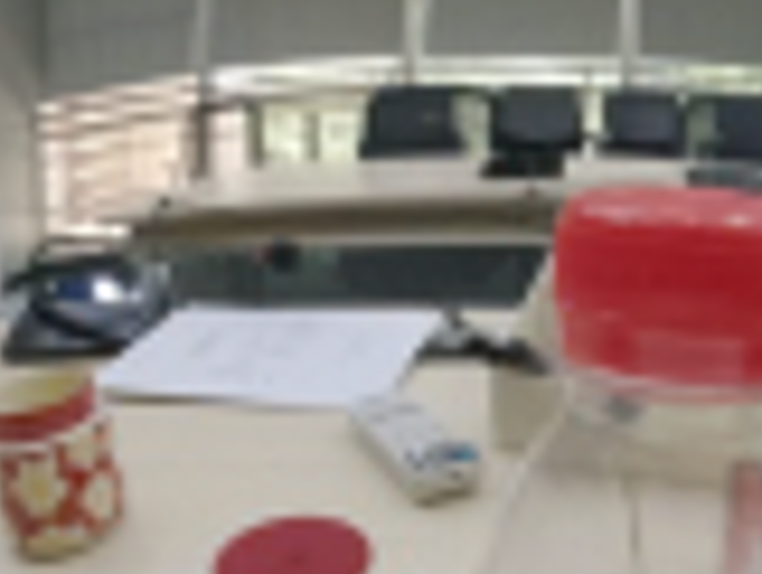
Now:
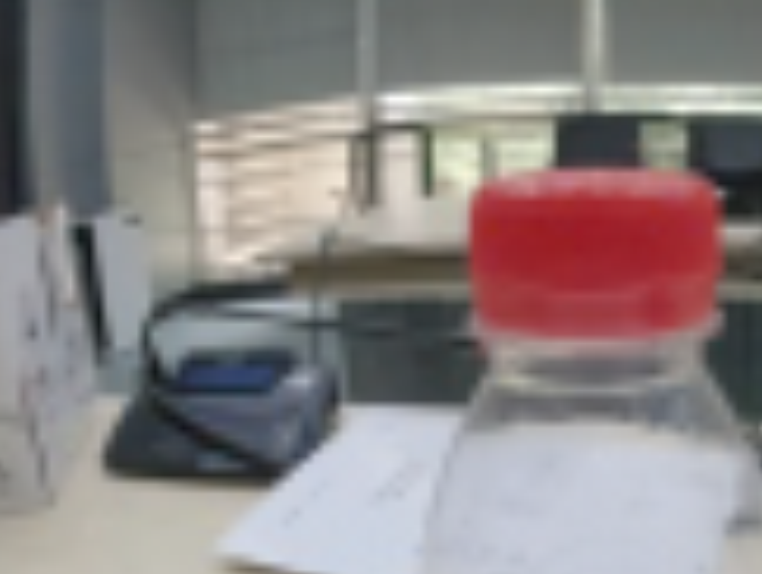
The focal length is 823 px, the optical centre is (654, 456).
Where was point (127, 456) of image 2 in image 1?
[19, 347]
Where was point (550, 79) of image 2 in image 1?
[372, 54]
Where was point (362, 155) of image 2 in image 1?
[193, 129]
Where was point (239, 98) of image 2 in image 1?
[83, 79]
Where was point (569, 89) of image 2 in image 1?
[390, 62]
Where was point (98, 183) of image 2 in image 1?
out of view
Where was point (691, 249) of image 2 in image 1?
moved
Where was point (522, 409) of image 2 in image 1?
moved
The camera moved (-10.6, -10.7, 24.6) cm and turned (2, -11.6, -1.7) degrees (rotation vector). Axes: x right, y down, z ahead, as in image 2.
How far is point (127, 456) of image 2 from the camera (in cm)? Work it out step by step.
In image 1: (19, 347)
Lens distortion: too large to triangulate
Depth ~ 55.7 cm
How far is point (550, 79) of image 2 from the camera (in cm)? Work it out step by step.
In image 1: (372, 54)
Lens distortion: too large to triangulate
Depth ~ 456.7 cm
